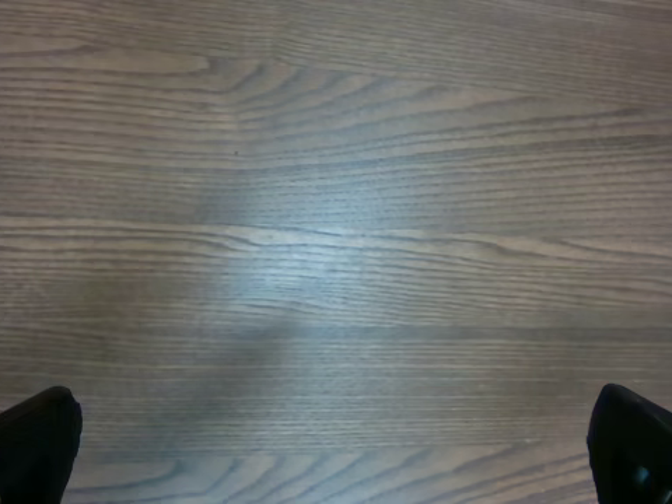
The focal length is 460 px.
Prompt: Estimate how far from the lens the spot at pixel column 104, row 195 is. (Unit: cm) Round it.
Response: 30 cm.

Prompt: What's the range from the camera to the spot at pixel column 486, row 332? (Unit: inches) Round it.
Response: 14 in.

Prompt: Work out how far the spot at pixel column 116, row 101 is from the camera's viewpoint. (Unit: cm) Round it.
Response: 31 cm.

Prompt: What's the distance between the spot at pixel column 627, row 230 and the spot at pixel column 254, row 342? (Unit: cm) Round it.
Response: 33 cm.

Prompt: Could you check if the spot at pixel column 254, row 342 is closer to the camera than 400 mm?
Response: Yes.

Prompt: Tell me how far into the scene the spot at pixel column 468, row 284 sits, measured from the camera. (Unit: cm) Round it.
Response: 36 cm.

